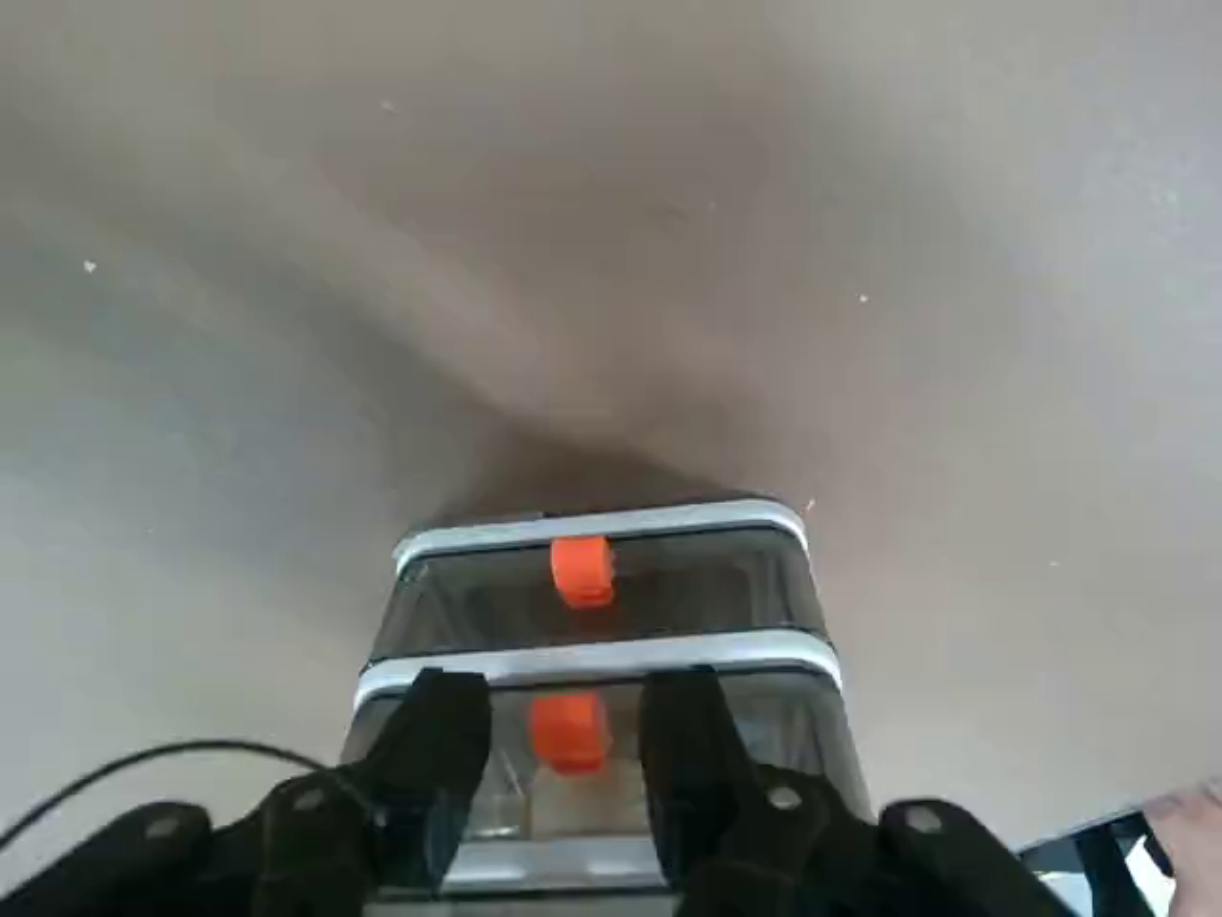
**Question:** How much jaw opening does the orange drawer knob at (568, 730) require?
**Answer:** Around 1.7 cm, I'd say.

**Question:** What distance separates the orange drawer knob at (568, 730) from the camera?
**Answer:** The depth is 16.1 cm.

